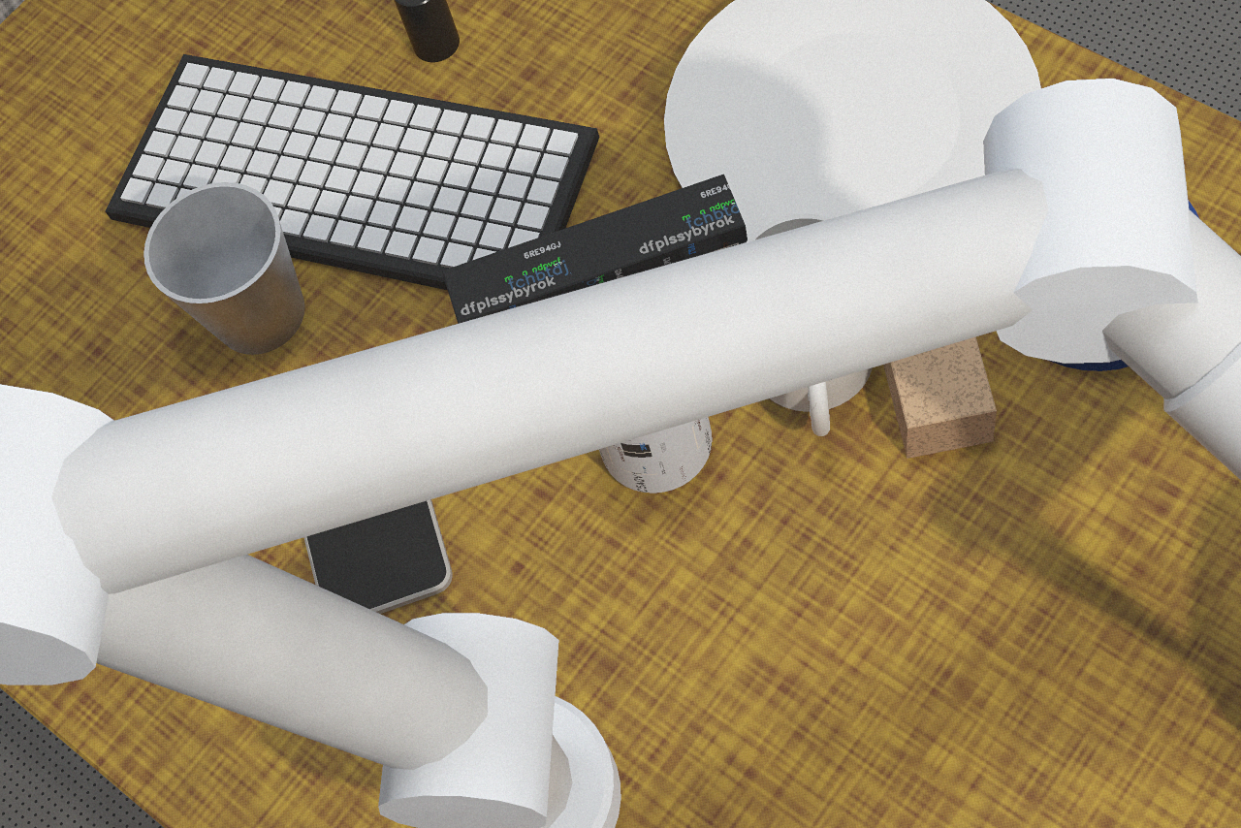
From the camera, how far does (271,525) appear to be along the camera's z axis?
1.997 ft

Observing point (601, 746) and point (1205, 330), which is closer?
point (1205, 330)

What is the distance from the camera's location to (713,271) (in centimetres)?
63.6

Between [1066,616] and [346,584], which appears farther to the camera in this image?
[346,584]

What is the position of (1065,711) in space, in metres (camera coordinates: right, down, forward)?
(0.234, 0.157, 0.910)

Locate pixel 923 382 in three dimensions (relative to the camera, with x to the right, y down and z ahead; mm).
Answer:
(169, -18, 960)

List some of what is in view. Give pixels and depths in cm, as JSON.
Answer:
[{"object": "cup", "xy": [223, 258], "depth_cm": 107.9}, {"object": "plate", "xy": [841, 101], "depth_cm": 109.6}]

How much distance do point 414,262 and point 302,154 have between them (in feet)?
0.38

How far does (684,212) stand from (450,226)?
0.18 metres

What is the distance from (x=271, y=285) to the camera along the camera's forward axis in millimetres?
1018

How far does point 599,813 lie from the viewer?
2.907 ft

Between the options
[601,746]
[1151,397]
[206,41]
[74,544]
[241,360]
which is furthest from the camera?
[206,41]

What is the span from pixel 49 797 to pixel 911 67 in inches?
53.08

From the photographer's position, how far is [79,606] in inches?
23.14

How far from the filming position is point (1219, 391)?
65.2cm

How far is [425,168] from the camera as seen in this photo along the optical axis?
110.3 cm

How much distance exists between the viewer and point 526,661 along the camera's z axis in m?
0.79

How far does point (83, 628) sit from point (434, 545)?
41.3cm
